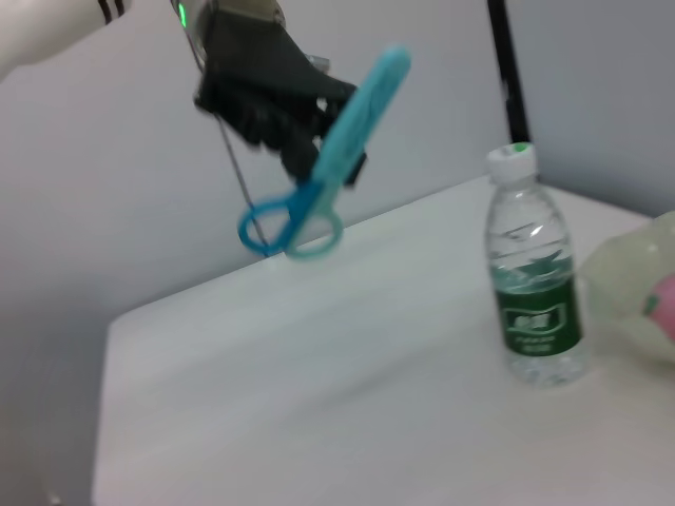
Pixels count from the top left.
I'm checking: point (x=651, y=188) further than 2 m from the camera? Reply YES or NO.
NO
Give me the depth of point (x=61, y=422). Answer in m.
0.896
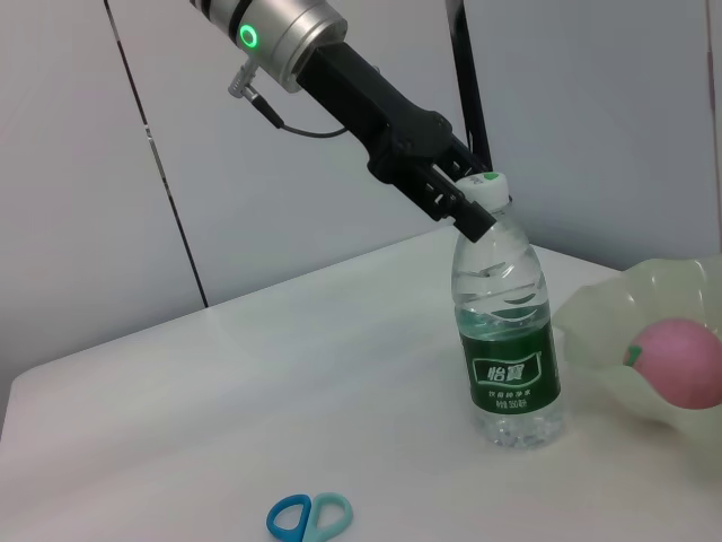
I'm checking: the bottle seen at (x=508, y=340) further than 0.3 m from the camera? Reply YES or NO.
YES
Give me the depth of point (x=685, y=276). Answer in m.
0.532
